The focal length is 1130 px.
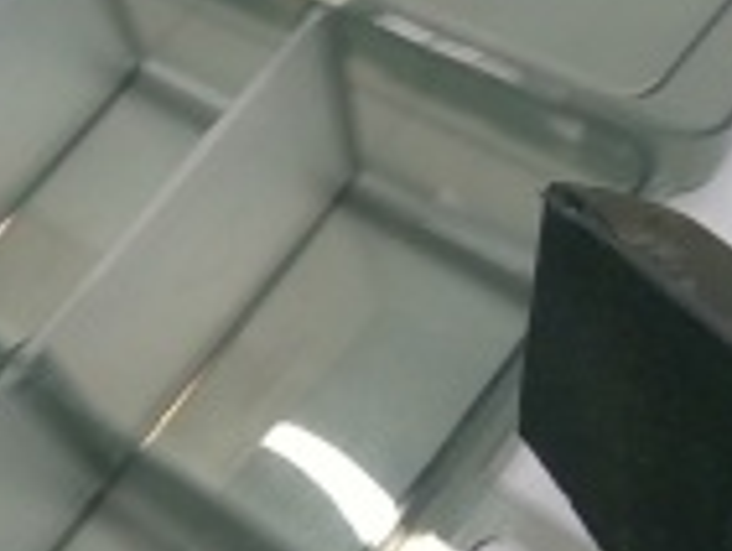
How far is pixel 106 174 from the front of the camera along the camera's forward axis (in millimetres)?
197

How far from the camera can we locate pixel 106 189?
19.6cm

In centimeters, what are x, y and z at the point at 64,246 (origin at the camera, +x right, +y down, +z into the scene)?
(-5.3, -0.5, 19.1)

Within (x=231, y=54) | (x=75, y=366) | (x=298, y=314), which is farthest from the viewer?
(x=231, y=54)

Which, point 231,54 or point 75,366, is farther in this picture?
point 231,54

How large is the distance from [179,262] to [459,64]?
46 millimetres

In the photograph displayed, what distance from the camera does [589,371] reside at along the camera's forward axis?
0.318 feet

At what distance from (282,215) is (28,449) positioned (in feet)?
0.18

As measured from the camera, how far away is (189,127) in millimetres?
200

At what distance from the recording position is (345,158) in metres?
0.18

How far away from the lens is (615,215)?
0.10 m

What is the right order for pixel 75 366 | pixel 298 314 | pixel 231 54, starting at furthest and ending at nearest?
pixel 231 54, pixel 298 314, pixel 75 366

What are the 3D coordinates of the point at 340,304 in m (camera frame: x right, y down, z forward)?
(-0.005, 0.005, 0.181)

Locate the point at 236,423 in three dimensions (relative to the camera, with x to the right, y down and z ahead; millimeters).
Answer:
(-20, 23, 172)

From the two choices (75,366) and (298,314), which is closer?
(75,366)

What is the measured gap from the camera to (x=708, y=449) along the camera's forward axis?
0.267ft

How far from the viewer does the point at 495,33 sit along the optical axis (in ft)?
0.66

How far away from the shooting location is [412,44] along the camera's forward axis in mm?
155

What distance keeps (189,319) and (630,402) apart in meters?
0.09

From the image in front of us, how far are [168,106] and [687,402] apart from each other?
5.44 inches

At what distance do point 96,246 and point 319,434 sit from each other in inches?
2.08
